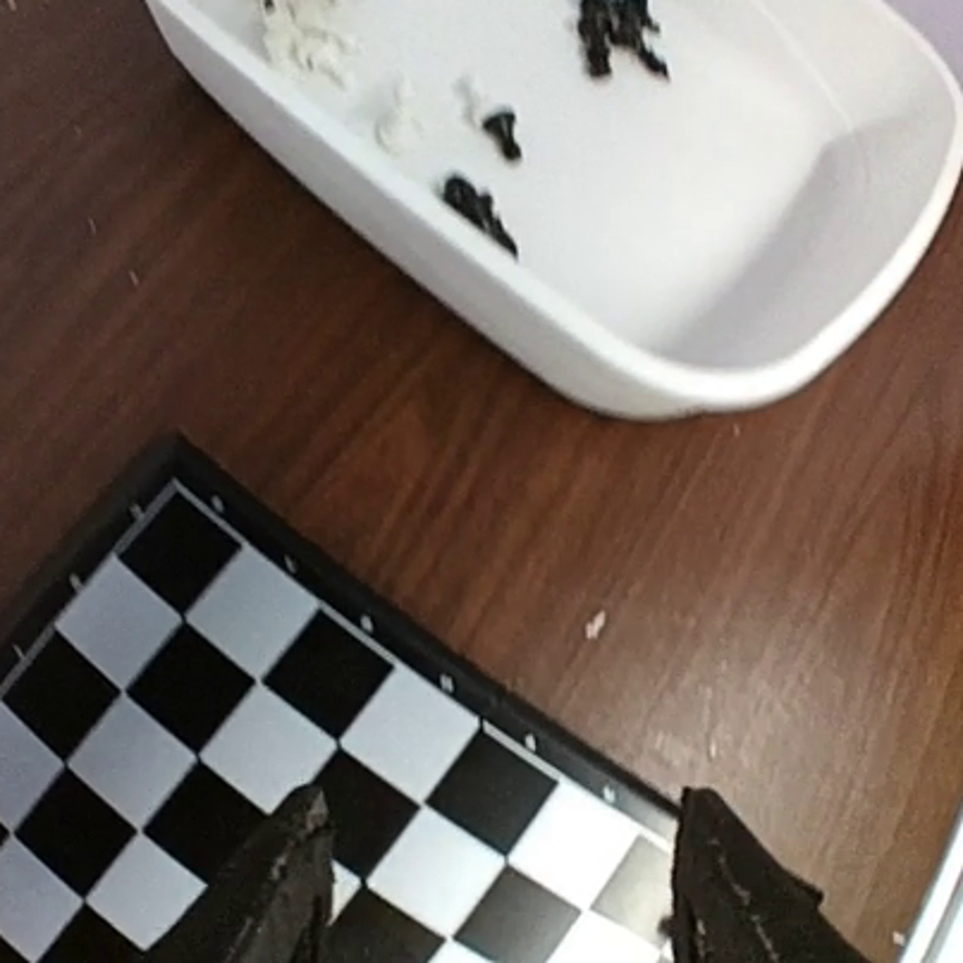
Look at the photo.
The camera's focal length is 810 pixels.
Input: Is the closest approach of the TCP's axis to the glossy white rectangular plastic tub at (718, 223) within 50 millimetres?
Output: no
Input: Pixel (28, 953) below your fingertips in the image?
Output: yes
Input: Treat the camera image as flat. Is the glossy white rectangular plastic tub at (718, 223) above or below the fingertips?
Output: above
